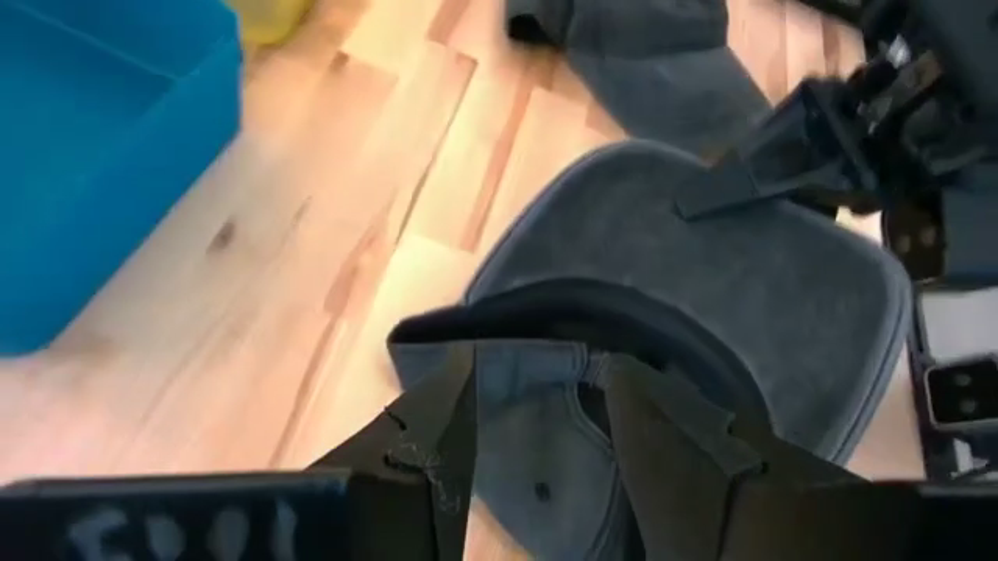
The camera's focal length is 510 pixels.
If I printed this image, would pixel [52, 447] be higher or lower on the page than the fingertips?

lower

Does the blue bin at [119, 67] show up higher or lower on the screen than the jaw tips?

higher

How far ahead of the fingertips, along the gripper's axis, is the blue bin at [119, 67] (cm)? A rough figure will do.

22 cm

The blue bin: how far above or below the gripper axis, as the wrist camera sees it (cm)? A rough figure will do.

8 cm up

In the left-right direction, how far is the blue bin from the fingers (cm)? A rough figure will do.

23 cm left

